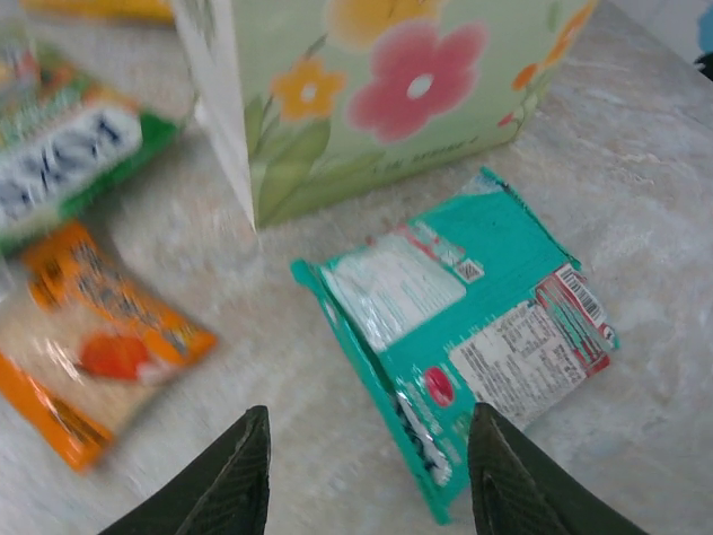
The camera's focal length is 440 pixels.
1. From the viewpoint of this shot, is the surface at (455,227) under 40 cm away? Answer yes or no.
yes
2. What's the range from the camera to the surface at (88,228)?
24.6 cm
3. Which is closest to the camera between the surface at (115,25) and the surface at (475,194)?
the surface at (475,194)
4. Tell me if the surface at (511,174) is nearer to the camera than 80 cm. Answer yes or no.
yes
